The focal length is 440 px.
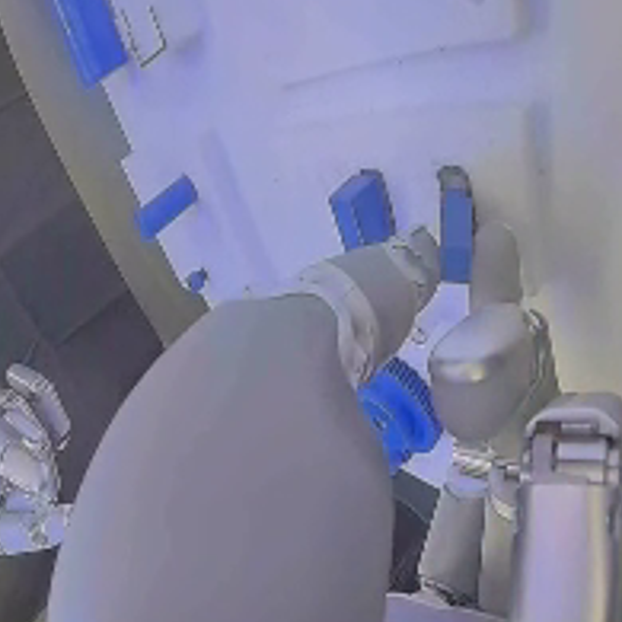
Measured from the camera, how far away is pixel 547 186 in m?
0.112

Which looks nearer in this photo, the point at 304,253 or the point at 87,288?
the point at 304,253

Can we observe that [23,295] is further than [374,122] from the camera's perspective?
Yes

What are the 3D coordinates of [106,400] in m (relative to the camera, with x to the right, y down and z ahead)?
(-0.685, 0.222, 1.371)

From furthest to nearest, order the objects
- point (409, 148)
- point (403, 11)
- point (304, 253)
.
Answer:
point (304, 253) > point (409, 148) > point (403, 11)

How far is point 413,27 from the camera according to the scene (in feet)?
0.368

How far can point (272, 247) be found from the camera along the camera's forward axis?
252 mm

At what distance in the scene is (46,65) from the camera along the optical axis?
0.455 metres

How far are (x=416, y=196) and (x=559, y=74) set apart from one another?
0.198 feet

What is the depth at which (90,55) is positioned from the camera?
25.1 cm

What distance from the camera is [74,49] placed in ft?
0.815

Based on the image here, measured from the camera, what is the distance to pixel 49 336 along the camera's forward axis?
1171 millimetres

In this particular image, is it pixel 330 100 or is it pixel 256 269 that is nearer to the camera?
pixel 330 100

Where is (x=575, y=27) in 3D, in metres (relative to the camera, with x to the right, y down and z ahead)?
(0.061, -0.058, 0.084)

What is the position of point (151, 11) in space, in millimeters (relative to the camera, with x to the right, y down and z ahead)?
(-78, -111, 183)

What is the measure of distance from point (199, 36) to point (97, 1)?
10.6 cm

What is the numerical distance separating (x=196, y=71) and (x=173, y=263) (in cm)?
18.4

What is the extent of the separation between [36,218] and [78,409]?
49.4cm

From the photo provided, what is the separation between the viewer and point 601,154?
95 millimetres

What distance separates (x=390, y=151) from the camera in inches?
5.71

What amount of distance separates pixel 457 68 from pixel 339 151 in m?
0.060

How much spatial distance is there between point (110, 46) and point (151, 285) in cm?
36.3

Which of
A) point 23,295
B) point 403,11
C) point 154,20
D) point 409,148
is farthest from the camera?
point 23,295
